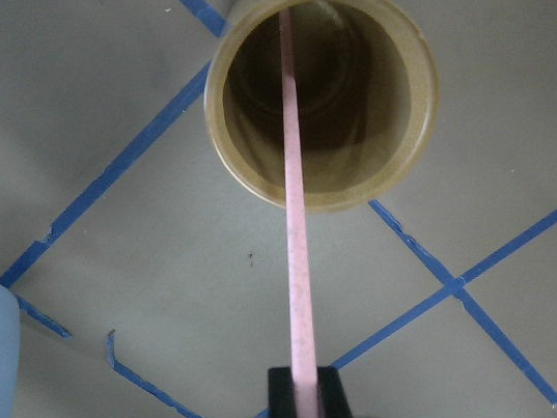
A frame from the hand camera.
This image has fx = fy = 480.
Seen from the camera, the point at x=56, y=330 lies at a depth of 365 mm.
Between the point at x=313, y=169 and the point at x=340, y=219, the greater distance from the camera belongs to the point at x=340, y=219.
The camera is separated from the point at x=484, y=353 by 403 mm.
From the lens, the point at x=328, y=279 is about 358 mm away.
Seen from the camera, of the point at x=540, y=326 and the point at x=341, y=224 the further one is the point at x=540, y=326.
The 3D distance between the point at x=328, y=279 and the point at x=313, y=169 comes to 159 mm.
